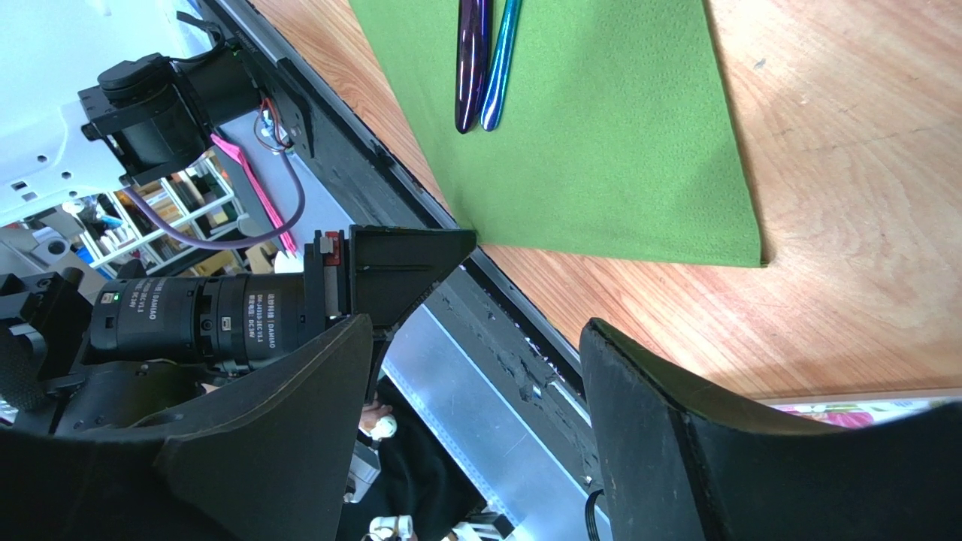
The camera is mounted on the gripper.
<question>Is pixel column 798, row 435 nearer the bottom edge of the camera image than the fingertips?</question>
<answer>Yes.</answer>
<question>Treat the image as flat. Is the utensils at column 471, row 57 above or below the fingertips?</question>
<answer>The utensils at column 471, row 57 appears above the fingertips in the image.</answer>
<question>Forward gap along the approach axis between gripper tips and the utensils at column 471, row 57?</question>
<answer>Still 12.5 centimetres.</answer>
